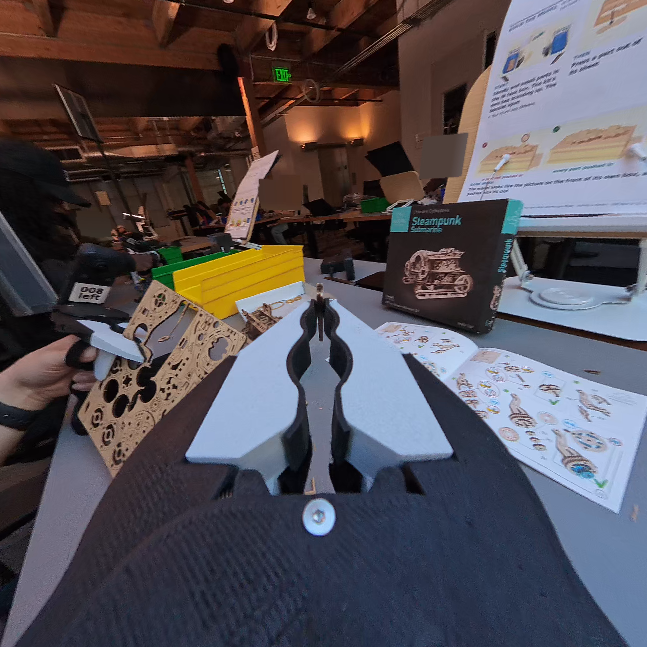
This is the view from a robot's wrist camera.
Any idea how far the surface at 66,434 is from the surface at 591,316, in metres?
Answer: Roughly 0.721 m.
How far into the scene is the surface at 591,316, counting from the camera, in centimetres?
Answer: Roughly 37.9 cm.
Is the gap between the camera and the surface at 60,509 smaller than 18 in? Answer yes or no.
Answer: Yes.
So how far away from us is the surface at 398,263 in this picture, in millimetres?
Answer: Roughly 481 mm.
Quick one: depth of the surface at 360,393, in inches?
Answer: Roughly 3.2 in.
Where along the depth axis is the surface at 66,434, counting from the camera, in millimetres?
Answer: Roughly 359 mm.
